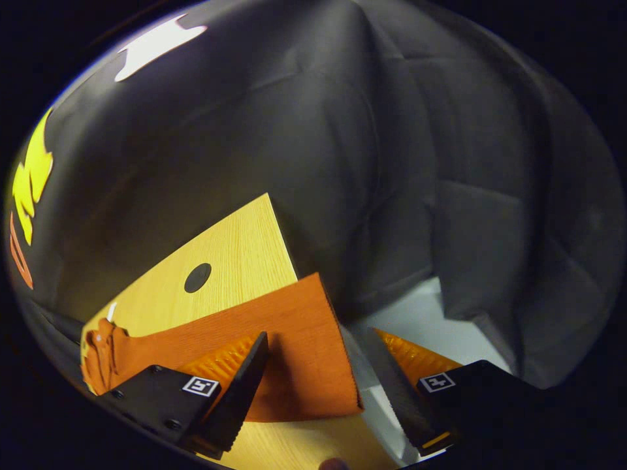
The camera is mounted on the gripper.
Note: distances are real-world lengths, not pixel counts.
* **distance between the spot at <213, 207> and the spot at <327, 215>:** 21.6 centimetres
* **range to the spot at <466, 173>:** 31.4 centimetres
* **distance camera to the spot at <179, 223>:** 35.8 centimetres
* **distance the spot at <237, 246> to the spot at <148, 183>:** 25.0 centimetres
